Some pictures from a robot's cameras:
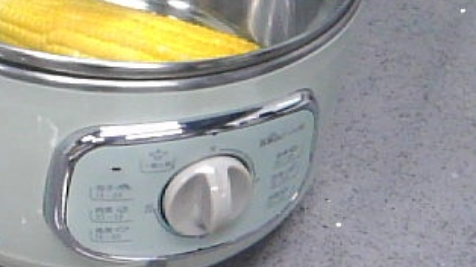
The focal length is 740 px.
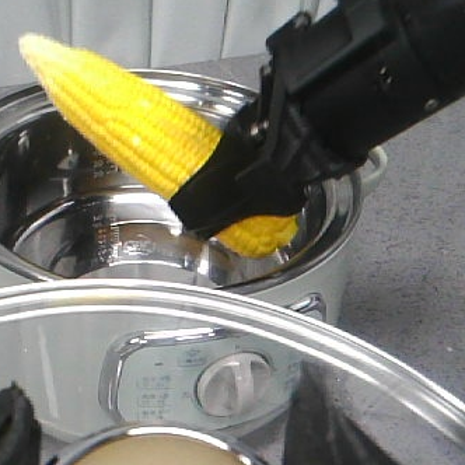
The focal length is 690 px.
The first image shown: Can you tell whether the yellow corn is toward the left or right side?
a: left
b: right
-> a: left
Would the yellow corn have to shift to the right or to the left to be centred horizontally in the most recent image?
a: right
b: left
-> a: right
